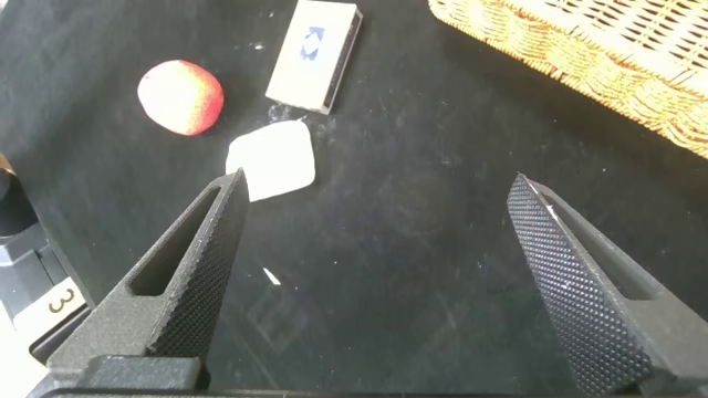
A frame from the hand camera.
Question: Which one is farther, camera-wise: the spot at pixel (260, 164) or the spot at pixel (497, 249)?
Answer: spot at pixel (260, 164)

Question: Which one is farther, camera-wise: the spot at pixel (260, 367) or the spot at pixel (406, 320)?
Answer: spot at pixel (260, 367)

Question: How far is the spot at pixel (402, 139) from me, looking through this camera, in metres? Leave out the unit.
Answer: 0.298

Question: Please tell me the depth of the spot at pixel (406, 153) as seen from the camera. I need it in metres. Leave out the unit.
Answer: 0.295

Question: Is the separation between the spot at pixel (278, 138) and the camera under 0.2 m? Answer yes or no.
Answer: no

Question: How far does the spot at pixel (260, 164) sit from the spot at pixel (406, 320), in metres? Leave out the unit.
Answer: 0.185

